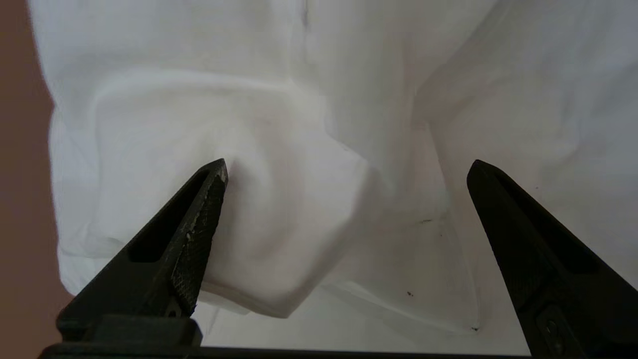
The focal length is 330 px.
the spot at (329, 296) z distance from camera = 165 mm
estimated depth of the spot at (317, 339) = 163 mm
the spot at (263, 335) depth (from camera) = 178 mm
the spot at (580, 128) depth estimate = 142 mm
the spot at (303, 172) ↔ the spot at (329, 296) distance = 79 mm
